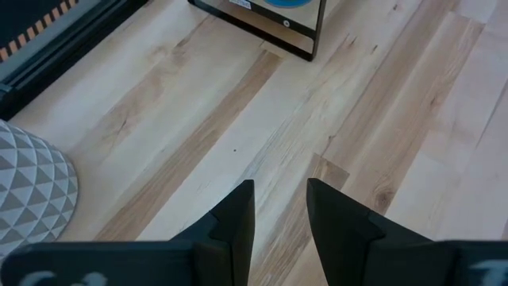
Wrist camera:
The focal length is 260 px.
gripper tip distance to the patterned pot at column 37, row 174 (inches) ... 9
